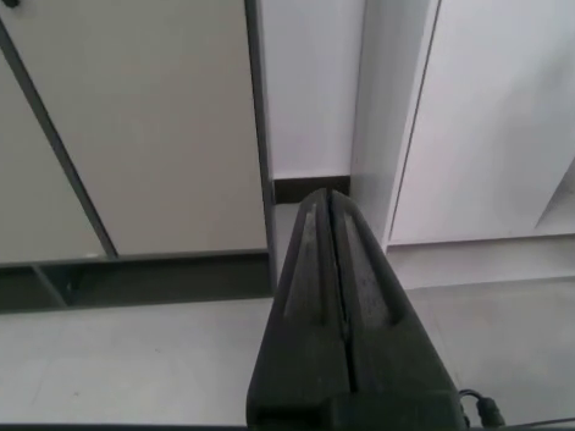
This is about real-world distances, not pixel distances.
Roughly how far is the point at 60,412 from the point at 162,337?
0.600ft

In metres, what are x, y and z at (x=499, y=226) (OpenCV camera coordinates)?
(0.349, 0.018, 0.642)

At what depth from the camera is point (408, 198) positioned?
0.59 m

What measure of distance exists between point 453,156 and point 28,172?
56.5 centimetres

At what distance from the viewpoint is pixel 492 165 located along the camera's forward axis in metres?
0.55

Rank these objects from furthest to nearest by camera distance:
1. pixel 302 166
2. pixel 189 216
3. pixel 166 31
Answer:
pixel 302 166 > pixel 189 216 > pixel 166 31

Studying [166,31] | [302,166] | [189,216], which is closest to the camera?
[166,31]

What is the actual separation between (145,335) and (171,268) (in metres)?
0.13

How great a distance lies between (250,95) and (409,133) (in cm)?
21.0

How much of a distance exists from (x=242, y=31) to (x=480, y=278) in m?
0.62

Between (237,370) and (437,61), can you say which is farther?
(237,370)

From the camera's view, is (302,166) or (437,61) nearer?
(437,61)

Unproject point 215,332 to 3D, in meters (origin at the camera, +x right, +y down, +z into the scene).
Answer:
(-0.128, 0.209, 0.706)

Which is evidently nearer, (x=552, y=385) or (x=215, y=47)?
(x=215, y=47)

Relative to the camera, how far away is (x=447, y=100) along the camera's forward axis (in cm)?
47.9

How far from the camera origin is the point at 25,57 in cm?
42.6

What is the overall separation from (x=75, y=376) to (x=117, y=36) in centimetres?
53.9

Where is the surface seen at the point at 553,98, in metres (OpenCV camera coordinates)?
(0.332, -0.146, 0.486)

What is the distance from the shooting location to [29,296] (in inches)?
28.84

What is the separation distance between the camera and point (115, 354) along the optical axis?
0.68 metres

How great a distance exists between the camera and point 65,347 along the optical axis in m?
0.69

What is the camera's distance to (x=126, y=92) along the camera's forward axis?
454mm

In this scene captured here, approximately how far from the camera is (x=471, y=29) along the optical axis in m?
0.42
